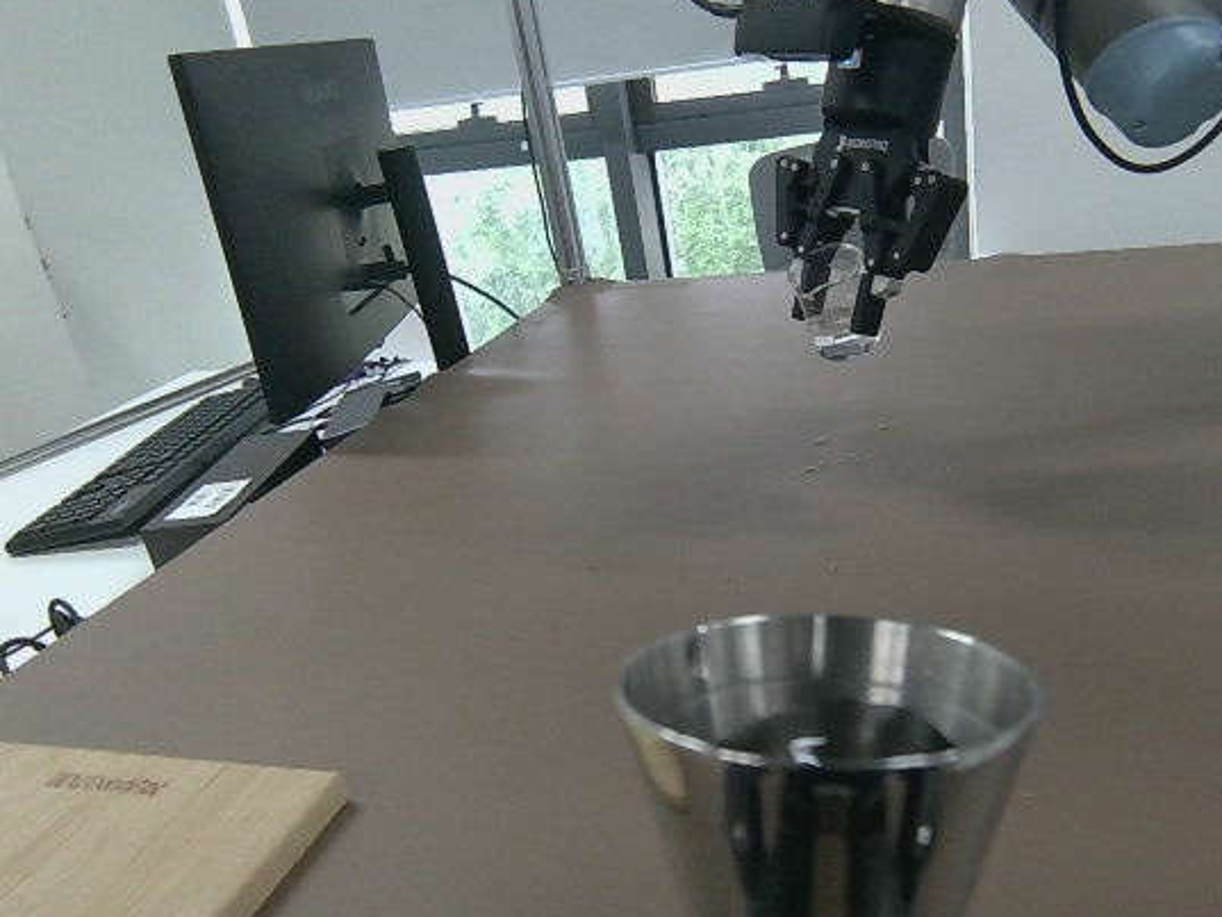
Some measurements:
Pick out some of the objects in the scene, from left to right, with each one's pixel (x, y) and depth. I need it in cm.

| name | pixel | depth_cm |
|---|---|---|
| black keyboard | [112, 506] | 111.9 |
| black computer monitor | [326, 226] | 107.6 |

